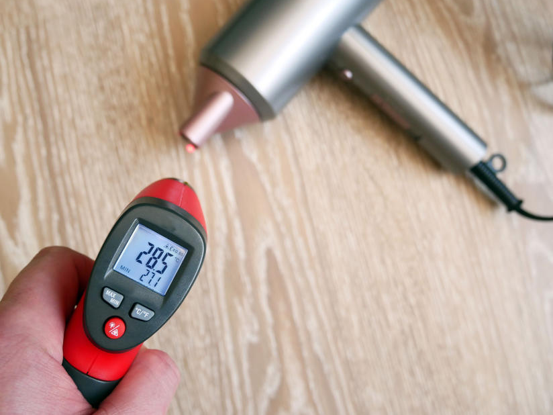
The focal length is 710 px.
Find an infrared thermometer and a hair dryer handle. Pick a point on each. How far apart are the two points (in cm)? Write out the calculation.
Infrared thermometer: at (133, 285), depth ≈ 42.0 cm
Hair dryer handle: at (407, 101), depth ≈ 51.9 cm
Difference across the image ≈ 22.3 cm
Depth difference = 51.9 − 42.0 = 9.9 cm
Distance = √(difference across the image² + depth difference²) = √(22.3² + 9.9²) = 24.4 cm
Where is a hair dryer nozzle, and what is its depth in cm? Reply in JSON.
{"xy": [216, 109], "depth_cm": 50.0}
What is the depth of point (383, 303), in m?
0.525
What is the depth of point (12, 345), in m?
0.395
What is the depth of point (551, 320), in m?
0.532
